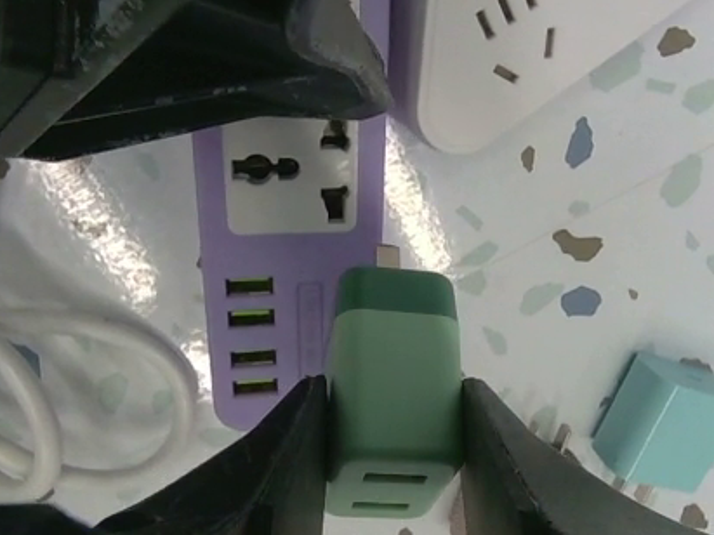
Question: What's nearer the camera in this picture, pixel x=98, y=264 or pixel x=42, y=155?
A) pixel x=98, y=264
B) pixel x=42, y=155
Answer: B) pixel x=42, y=155

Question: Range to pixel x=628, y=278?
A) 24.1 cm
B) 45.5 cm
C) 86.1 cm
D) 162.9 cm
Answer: A) 24.1 cm

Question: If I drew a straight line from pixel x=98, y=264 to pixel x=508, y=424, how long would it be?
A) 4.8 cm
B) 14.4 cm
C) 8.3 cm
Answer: B) 14.4 cm

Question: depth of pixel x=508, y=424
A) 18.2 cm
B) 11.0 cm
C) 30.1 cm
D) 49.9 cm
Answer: B) 11.0 cm

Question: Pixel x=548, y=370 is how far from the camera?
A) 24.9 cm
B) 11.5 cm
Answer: A) 24.9 cm

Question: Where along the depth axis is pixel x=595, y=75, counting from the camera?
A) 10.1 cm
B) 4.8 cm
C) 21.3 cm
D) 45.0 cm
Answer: C) 21.3 cm

